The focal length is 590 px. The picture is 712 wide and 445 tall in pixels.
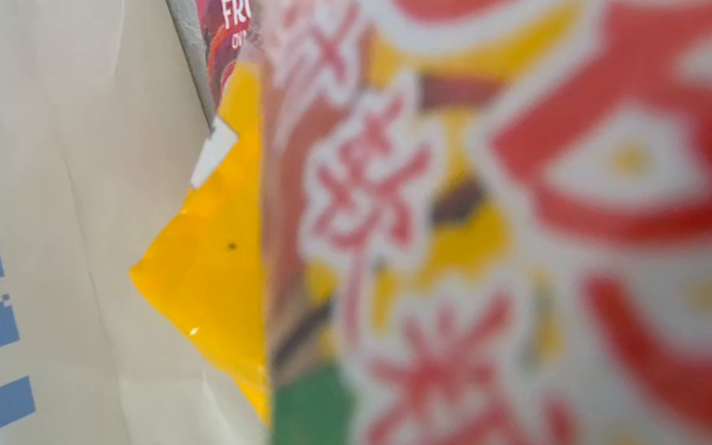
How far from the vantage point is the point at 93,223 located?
25.5cm

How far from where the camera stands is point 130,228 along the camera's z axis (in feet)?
0.867

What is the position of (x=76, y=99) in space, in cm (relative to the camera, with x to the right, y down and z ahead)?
(-11.5, -5.1, 26.6)

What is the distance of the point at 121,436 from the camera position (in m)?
0.248

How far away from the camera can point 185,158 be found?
0.291 meters

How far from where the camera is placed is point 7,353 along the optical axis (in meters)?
0.229

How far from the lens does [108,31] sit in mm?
285

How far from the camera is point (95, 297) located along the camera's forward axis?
0.820 ft

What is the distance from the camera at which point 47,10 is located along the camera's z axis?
27.3cm

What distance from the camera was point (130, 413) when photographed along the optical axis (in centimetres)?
25.1

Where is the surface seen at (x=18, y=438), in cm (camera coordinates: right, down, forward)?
(-10.8, 6.4, 22.7)
